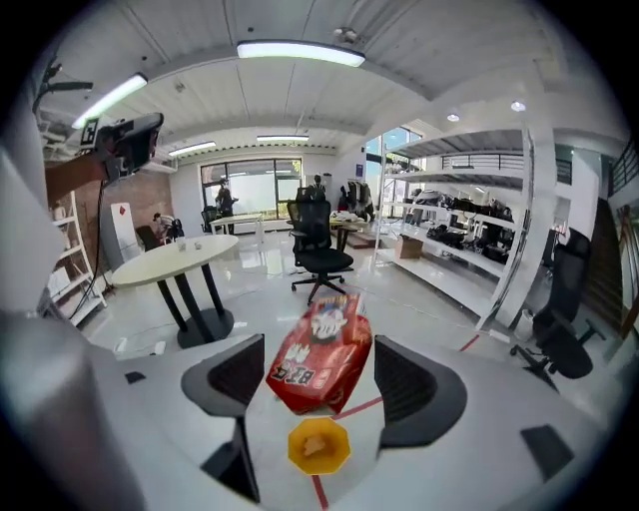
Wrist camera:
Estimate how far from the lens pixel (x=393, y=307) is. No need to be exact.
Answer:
Approximately 161 cm
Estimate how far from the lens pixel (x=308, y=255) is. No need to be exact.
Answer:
Approximately 170 cm
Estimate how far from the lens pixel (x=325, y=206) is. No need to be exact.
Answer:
Approximately 182 cm
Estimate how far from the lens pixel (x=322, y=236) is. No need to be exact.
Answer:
Approximately 187 cm
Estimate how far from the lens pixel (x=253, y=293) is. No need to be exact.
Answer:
Approximately 194 cm
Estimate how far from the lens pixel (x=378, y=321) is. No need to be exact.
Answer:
Approximately 144 cm
